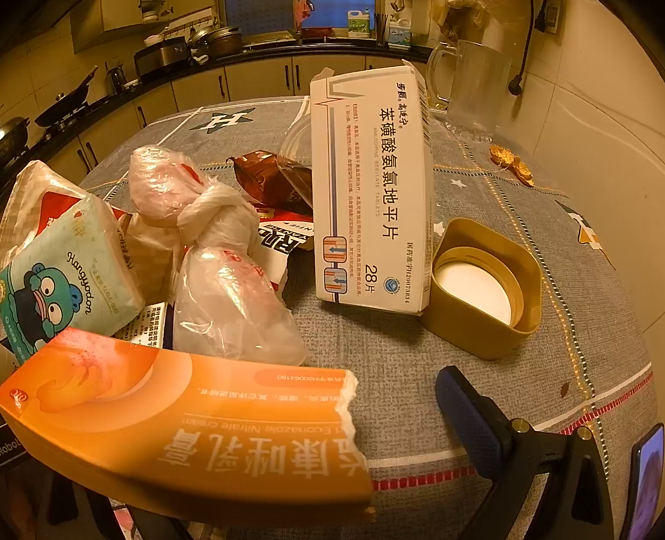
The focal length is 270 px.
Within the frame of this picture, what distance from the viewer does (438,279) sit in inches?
5.79

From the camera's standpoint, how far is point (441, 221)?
183 mm

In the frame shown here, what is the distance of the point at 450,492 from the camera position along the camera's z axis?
0.242ft

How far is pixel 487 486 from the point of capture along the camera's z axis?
2.86 inches

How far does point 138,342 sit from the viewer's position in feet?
0.262

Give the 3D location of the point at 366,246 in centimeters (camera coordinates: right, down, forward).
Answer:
(1.4, -1.0, 11.2)

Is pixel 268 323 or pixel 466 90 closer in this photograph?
pixel 268 323

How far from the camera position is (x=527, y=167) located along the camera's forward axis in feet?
0.882

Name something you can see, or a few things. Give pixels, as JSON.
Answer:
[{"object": "glass mug", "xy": [473, 86]}, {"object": "orange carton", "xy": [190, 429]}]

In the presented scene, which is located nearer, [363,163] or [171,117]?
[363,163]

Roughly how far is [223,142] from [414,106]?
261 millimetres

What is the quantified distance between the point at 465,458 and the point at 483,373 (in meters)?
0.044

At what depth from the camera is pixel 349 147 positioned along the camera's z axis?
10.8 cm

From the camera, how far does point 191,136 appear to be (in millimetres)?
305

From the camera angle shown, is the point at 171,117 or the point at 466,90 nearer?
the point at 466,90

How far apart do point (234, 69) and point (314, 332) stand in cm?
153.7

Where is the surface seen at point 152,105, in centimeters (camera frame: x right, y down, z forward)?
(-93.4, -90.0, 96.9)
